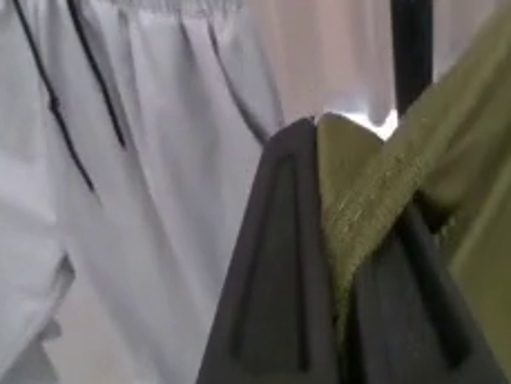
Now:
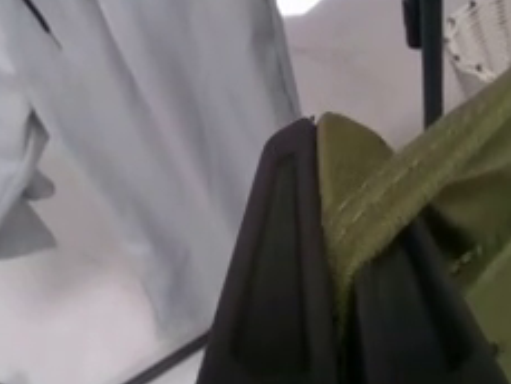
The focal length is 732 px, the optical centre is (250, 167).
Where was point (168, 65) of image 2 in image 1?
[197, 226]
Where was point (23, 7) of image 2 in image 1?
[73, 169]
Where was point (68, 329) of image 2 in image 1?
out of view
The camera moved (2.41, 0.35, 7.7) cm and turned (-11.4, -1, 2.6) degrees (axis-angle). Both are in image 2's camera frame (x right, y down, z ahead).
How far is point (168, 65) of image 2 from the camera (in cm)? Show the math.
In image 1: (197, 226)
Lens distortion: small
With the camera's turn undone = (197, 226) rotated by (11.4, 1, -2.6) degrees = (209, 82)
Parallax in x = 209 - 168 = 41 px
Pixels from centre = 209 - 250 = -41 px
Depth = (focal length * move right - pixels from centre * move ahead) / parallax = (732 * 2.41 - (-41) * 7.7) / 41 = (1764.12 - (-315.7)) / 41 = 2079.82 / 41 = 50.7 cm
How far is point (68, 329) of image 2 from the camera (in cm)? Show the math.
In image 1: out of view, so can't triangulate
Depth ~ 116.4 cm
